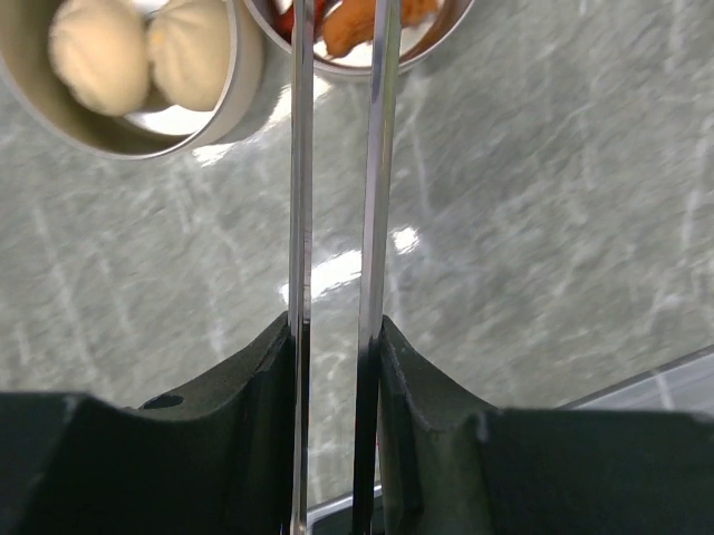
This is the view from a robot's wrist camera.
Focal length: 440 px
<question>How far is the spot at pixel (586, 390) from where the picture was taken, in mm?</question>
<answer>330 mm</answer>
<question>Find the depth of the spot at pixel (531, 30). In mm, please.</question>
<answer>251 mm</answer>
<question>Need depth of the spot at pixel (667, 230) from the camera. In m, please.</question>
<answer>0.288 m</answer>
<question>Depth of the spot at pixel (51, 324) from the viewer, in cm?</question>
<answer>32.0 cm</answer>
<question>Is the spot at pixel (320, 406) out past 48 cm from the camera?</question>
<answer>no</answer>
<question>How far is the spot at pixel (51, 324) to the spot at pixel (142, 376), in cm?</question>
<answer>7.5 cm</answer>
